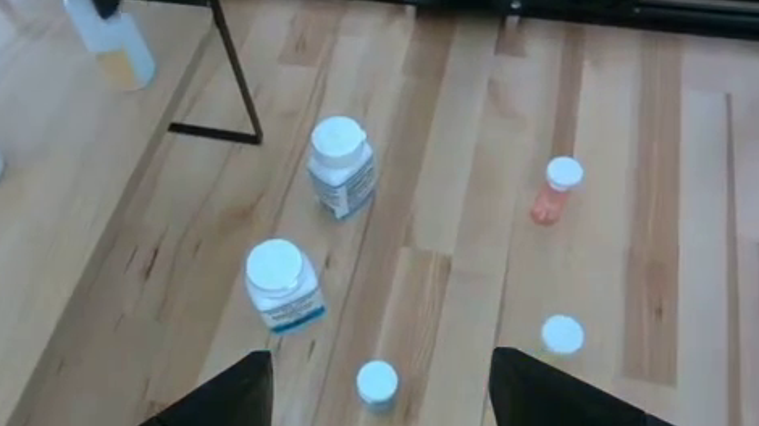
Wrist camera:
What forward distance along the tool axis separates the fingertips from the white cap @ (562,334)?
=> Around 21.7 cm.
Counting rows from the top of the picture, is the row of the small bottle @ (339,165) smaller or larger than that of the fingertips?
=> Smaller.
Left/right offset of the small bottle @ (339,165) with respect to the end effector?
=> Left: 0.6 cm.
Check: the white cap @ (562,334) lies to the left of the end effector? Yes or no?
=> No.
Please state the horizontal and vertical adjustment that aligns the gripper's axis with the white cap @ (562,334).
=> Right: 14.2 cm; down: 9.5 cm.
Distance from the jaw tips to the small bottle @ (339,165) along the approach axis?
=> Around 31.7 cm.
